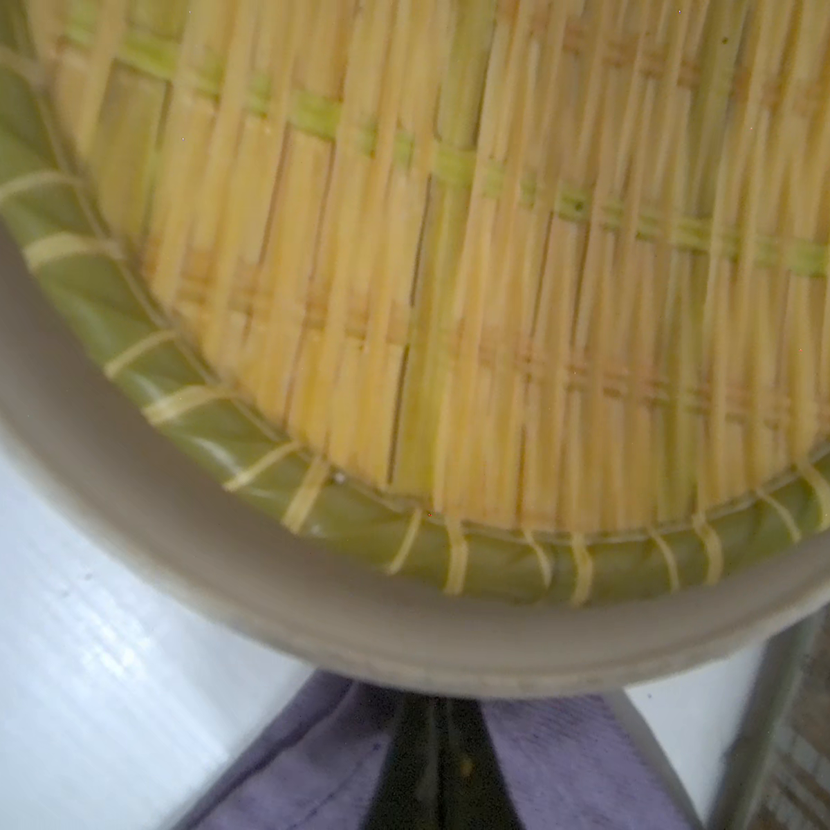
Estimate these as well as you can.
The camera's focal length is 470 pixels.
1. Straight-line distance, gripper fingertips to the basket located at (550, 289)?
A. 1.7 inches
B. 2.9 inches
B
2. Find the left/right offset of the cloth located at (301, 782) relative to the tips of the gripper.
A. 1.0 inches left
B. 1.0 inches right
A
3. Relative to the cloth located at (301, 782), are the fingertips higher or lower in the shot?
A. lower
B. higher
B
